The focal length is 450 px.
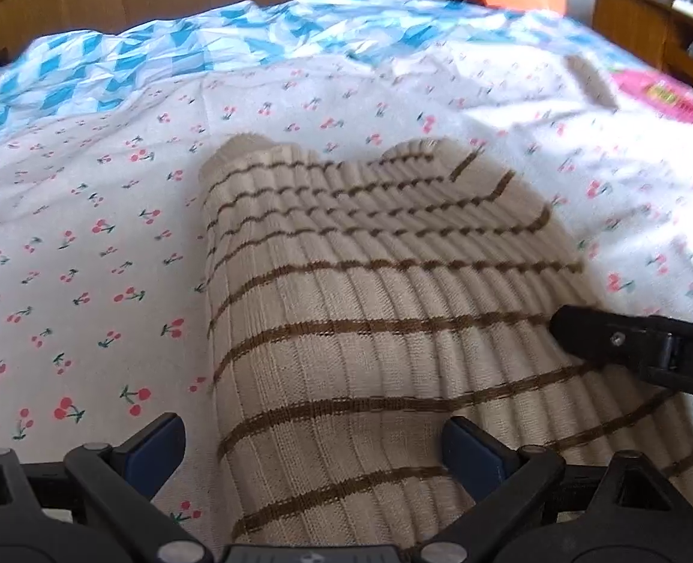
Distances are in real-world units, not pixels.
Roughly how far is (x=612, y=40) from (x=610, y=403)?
1590 millimetres

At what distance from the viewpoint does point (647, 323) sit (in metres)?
0.126

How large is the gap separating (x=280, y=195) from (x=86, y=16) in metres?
2.107

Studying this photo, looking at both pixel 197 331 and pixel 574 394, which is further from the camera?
pixel 197 331

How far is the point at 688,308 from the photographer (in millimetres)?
213

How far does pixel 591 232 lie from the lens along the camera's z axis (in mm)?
260

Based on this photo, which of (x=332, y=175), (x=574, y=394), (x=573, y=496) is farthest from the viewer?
(x=332, y=175)

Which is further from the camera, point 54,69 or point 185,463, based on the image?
point 54,69

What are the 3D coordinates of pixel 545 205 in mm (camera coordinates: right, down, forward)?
(106, -42, 220)

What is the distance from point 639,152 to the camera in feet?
1.161

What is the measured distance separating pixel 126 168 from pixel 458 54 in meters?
0.429

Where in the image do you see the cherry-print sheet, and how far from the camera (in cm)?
(8, 290), 23.6 cm

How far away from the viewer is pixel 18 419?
0.552 feet

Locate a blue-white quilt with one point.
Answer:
(188,62)

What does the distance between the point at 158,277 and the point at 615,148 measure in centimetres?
40.4

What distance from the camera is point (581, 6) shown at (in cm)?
165.5

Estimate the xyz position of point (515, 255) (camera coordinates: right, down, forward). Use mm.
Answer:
(77, -12, 193)

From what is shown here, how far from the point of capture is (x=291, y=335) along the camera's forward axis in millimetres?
144

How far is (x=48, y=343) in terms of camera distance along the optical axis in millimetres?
203
